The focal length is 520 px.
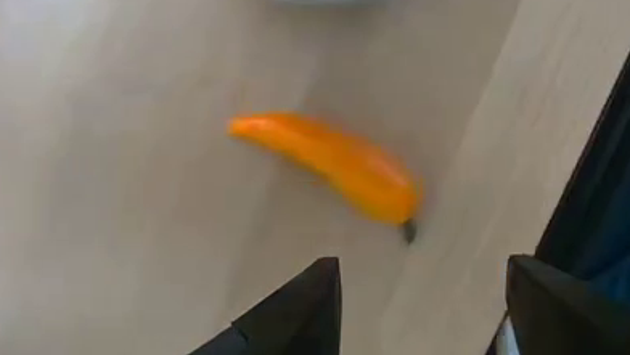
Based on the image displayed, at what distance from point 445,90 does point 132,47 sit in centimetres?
8.1

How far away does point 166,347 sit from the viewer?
0.146 m

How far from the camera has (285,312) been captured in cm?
7.7

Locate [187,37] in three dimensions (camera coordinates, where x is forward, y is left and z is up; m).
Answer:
(0.126, 0.029, 0.033)

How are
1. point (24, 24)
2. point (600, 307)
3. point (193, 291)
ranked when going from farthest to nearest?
1. point (193, 291)
2. point (24, 24)
3. point (600, 307)

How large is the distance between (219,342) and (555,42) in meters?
0.131

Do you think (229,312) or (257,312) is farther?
(229,312)

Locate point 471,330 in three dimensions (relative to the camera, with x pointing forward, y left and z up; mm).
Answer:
(171, -53, -52)

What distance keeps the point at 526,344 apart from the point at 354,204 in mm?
67

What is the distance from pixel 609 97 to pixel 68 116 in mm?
154

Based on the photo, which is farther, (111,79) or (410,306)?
(410,306)

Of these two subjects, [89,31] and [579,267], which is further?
[579,267]

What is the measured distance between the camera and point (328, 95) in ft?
0.452

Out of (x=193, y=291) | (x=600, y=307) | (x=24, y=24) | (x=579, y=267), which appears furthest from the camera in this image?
(x=579, y=267)

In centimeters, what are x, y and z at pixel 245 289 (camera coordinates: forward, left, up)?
(14.7, 1.9, -3.1)

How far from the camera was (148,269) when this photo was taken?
0.458 feet

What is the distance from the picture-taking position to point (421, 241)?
15.6 centimetres

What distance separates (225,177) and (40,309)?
5.6 cm

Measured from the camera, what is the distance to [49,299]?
136 mm

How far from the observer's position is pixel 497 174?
0.156 meters

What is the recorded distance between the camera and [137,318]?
142mm

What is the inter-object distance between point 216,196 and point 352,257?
0.043 metres

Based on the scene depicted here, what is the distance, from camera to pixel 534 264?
9.4 cm
